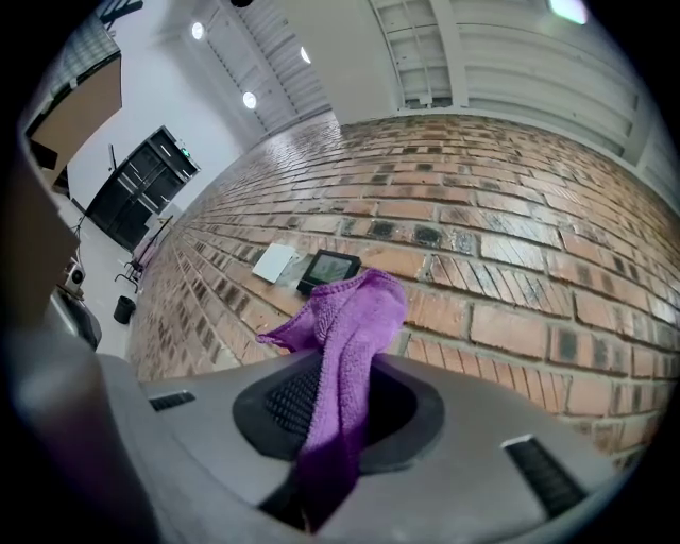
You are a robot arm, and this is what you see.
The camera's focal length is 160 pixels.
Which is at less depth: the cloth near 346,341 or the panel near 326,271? the cloth
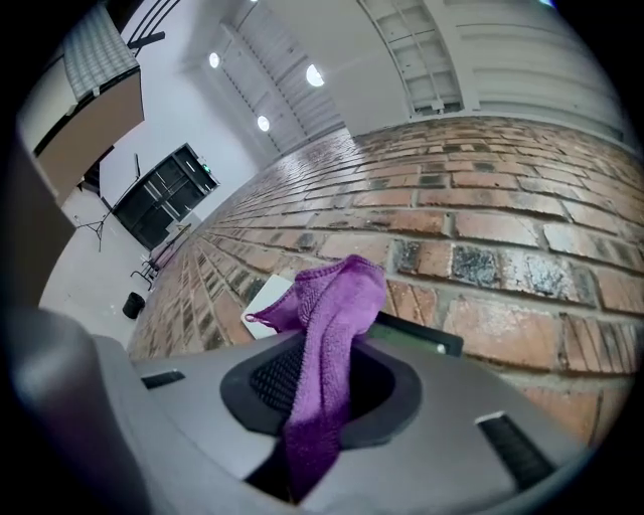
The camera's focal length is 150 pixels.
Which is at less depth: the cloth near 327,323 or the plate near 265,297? the cloth
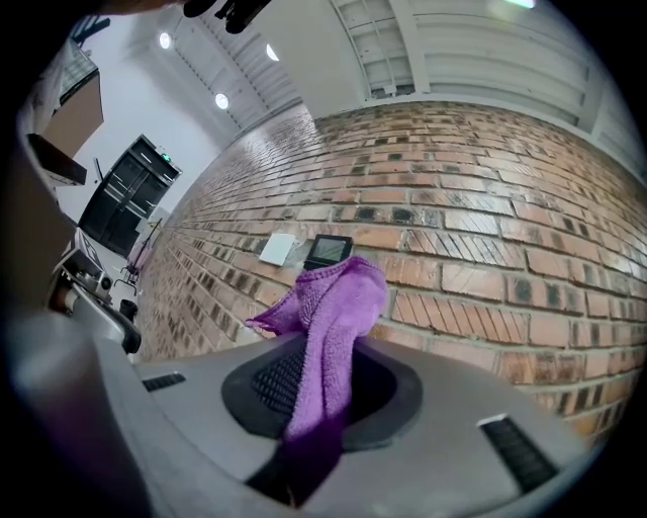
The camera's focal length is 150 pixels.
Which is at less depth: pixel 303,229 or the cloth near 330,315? the cloth near 330,315
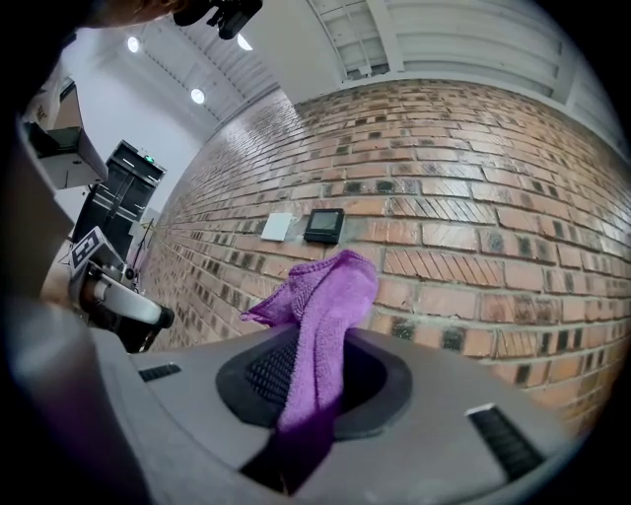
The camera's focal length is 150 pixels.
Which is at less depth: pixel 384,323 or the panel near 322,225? pixel 384,323
